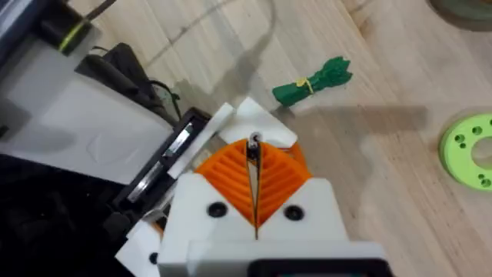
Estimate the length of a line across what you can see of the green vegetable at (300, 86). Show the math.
True span ≈ 9.6 cm
Opposite edges: (274, 97), (348, 66)
Span in the image = √((348 − 274)² + (97 − 66)²) = 80 px
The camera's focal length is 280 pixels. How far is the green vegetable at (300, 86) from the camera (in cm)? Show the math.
Distance = focal length × true span ÷ span in the image = 280 × 9.6 ÷ 80 = 33.6 cm
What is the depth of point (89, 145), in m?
0.170
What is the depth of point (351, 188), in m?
0.372
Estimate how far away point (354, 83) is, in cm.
36.1
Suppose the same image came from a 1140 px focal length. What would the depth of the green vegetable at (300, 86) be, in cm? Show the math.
Distance = focal length × true span ÷ span in the image = 1140 × 9.6 ÷ 80 = 136.8 cm
